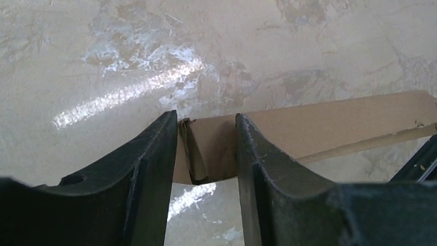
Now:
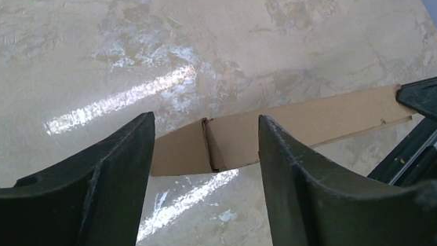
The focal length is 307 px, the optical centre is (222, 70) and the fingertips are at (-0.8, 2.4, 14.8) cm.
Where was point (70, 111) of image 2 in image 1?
[56, 121]
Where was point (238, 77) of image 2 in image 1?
[244, 80]
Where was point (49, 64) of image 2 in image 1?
[33, 69]
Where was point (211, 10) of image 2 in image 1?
[215, 6]
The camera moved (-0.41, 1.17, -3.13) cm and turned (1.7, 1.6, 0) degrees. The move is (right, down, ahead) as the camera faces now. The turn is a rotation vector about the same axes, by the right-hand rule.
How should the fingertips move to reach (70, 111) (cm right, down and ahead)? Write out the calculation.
In image 1: (56, 121)
Lens distortion: small
With the camera's turn undone = (56, 121) rotated by (-1.7, -1.6, 0) degrees = (44, 131)
Parallax in x = 44 - 70 = -26 px
Pixels from centre = 44 - 222 = -178 px
Depth = (focal length * move right - pixels from centre * move ahead) / parallax = (307 * (-0.41) - (-178) * (-3.13)) / (-26) = (-125.87 - 557.14) / (-26) = -683.01 / (-26) = 26.3 cm
Right of the camera ≈ -13.2 cm
Down from the camera ≈ 3.5 cm
Offset = (right, down, depth) - fingertips = (-13.2, 3.5, 26.3) - (-0.8, 2.4, 14.8) = (-12.4, 1.1, 11.5) cm
Between the fingers? no
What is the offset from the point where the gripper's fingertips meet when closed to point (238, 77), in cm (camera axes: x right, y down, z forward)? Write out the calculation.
In image 1: (244, 80)
Lens distortion: small
With the camera's turn undone = (244, 80) rotated by (-1.7, -1.6, 0) degrees = (235, 89)
Parallax in y = 89 - 77 = 12 px
Pixels from centre = 89 - 70 = 19 px
Depth = (focal length * move down - pixels from centre * move ahead) / parallax = (307 * 1.17 - 19 * (-3.13)) / 12 = (359.19 - (-59.47)) / 12 = 418.66 / 12 = 34.9 cm
Right of the camera = (x - centre x) * depth / focal length = (238 - 222) * 34.9 / 307 = 1.8 cm
Down from the camera = (y - centre y) * depth / focal length = (77 - 70) * 34.9 / 307 = 0.8 cm
Offset = (right, down, depth) - fingertips = (1.8, 0.8, 34.9) - (-0.8, 2.4, 14.8) = (2.6, -1.6, 20.1) cm
Between the fingers? no
